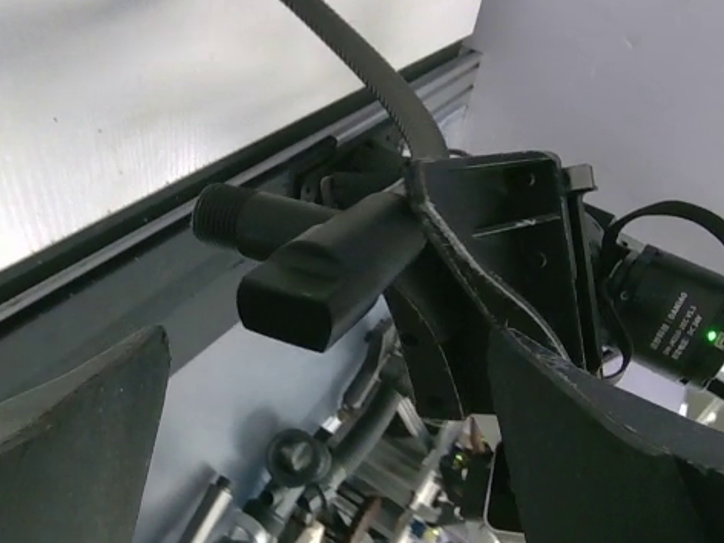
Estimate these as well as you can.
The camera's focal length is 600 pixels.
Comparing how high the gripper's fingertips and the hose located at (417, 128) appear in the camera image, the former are lower.
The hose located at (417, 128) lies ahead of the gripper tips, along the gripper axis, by 73 millimetres.
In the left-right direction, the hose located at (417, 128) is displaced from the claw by 28 millimetres to the right.
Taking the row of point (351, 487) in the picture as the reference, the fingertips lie above it.
